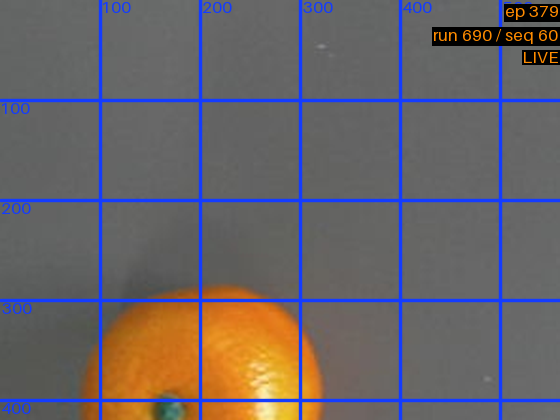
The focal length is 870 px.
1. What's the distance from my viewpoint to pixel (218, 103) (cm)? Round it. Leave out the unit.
32
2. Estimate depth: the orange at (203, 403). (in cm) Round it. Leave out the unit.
26
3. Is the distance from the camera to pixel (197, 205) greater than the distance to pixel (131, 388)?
yes
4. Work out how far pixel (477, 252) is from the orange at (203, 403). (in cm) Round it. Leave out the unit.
10
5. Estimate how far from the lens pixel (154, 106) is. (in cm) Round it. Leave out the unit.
32
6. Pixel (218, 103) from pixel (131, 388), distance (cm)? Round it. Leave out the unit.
11
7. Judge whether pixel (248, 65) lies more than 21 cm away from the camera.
yes
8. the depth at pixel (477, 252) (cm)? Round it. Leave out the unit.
29
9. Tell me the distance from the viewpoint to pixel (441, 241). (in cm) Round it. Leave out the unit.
29
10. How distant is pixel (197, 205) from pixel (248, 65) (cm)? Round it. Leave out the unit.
5
